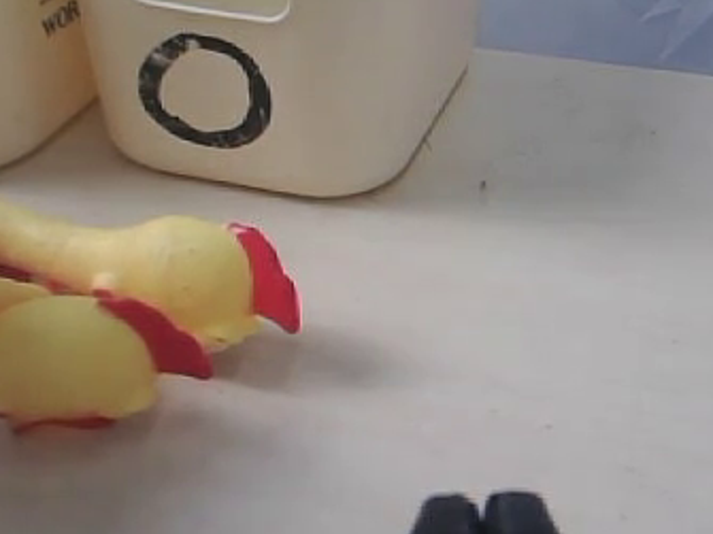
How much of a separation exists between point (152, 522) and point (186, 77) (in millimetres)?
221

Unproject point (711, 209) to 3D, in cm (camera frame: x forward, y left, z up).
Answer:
(51.6, -17.9, 2.9)

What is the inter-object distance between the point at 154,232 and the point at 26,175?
0.157m

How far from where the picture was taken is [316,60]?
469 millimetres

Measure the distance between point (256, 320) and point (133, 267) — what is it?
49 mm

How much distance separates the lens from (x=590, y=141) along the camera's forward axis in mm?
575

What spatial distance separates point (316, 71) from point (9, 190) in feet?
0.538

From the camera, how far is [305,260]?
1.566ft

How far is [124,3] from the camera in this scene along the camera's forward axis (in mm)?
482

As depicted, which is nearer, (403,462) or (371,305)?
(403,462)

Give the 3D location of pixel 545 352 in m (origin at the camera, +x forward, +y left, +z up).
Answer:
(0.423, -0.077, -0.035)

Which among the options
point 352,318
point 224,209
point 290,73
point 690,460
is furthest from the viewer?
point 224,209

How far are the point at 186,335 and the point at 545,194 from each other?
228 mm

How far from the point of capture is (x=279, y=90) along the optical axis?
1.580ft

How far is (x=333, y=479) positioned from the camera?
367mm

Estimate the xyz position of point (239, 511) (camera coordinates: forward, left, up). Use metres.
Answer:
(0.356, 0.039, -0.082)

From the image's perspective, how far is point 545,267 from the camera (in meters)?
0.473

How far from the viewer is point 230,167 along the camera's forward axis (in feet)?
1.700

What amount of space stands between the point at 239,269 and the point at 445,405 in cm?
9.4

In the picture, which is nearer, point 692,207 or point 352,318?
point 352,318

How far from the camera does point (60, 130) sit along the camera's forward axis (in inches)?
22.56

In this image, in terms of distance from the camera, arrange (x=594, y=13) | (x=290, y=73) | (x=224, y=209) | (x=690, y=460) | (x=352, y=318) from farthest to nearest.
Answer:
(x=594, y=13) → (x=224, y=209) → (x=290, y=73) → (x=352, y=318) → (x=690, y=460)

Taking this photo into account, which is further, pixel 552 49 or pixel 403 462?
pixel 552 49
